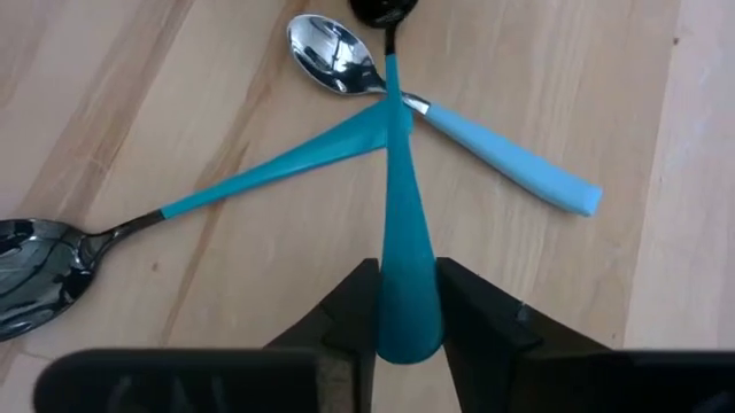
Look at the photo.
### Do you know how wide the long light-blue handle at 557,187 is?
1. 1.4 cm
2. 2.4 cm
1

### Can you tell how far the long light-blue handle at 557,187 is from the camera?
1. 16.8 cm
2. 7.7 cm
1

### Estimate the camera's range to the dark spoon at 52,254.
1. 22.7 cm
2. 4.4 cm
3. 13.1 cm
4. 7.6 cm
3

